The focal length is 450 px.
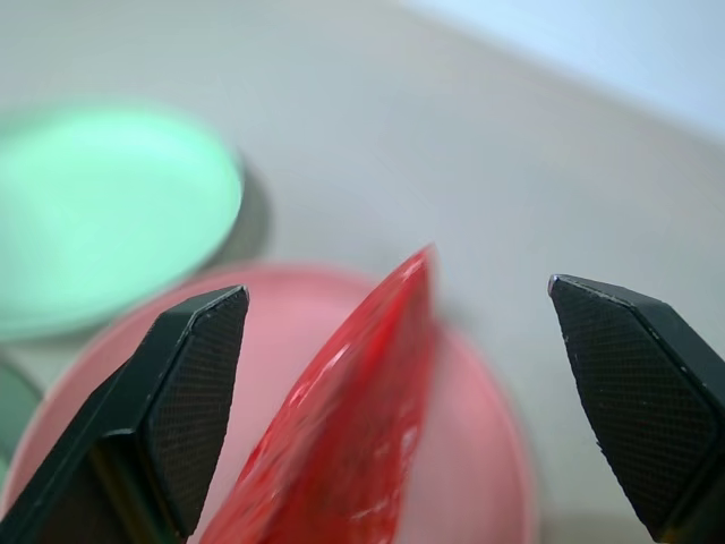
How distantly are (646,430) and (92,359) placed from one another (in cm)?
17.9

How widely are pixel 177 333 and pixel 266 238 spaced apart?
0.618 feet

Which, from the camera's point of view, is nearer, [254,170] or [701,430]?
[701,430]

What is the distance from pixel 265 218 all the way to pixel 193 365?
0.668 ft

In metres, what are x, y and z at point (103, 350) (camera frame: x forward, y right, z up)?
(0.175, -0.100, -0.031)

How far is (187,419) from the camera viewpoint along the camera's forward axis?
0.069m

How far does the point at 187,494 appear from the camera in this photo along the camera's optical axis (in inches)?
2.70

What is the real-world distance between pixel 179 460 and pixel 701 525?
75 millimetres

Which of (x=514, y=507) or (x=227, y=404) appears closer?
(x=227, y=404)

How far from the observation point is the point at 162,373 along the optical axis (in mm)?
64

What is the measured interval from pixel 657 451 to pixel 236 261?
0.209m

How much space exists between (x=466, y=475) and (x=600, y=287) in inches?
4.68

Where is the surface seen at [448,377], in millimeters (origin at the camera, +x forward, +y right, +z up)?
(199, 41, -47)

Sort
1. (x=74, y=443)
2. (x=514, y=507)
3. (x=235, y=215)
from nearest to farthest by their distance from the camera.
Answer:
(x=74, y=443) → (x=514, y=507) → (x=235, y=215)

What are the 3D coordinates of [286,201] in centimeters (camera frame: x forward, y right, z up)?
(27.9, -4.4, 4.4)

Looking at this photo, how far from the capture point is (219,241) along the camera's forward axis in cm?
23.4

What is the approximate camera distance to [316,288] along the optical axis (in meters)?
0.224

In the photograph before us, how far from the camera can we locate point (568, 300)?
0.095 metres

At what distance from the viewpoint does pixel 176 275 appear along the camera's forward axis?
0.222 metres

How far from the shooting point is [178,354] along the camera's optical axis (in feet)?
0.223

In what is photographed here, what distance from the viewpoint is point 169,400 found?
0.209 ft

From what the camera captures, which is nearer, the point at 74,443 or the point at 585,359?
the point at 74,443

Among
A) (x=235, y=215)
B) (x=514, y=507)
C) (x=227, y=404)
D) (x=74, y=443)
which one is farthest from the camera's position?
(x=235, y=215)
